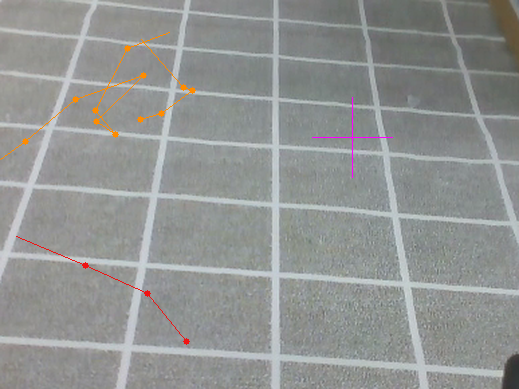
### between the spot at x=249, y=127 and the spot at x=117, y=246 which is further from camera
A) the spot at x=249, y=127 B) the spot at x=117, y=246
A

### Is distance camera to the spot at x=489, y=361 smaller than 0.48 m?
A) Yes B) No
A

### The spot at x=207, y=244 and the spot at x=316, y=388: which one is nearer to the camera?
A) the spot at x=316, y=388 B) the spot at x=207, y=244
A

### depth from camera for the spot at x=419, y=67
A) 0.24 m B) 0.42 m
B

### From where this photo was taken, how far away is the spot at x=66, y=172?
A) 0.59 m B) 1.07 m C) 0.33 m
C

